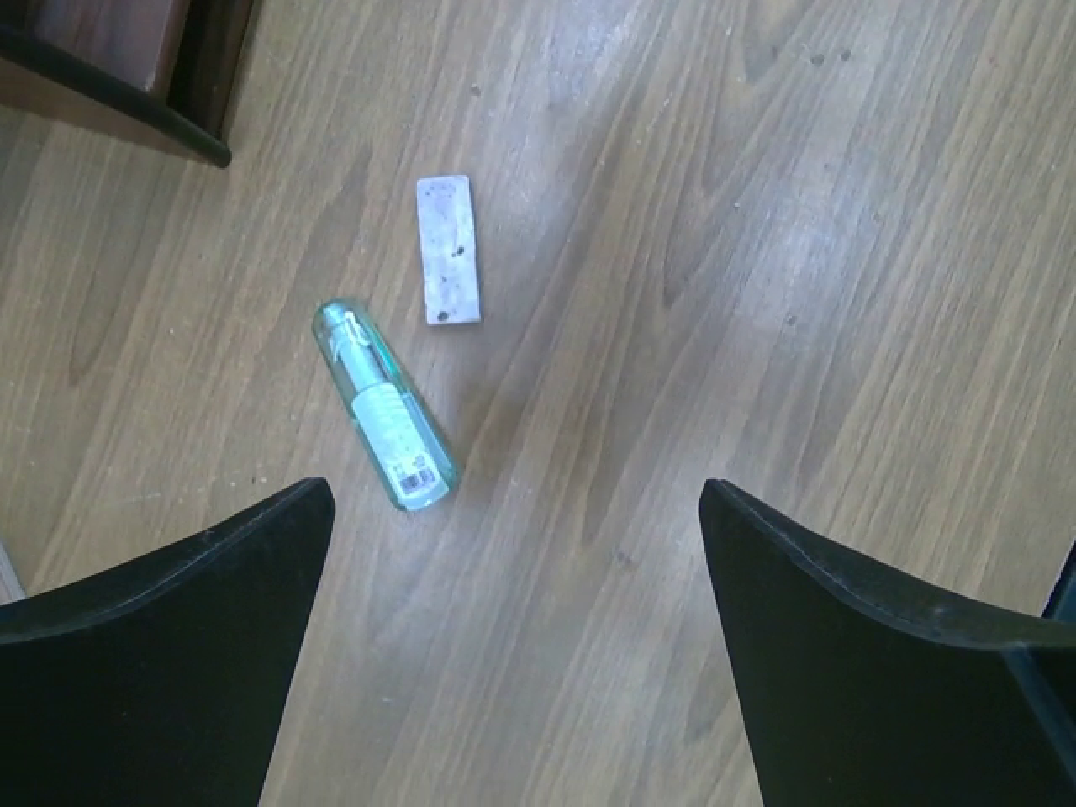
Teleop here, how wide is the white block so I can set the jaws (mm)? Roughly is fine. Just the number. 19
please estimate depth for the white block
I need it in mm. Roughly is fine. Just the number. 244
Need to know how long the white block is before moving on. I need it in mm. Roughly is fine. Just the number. 54
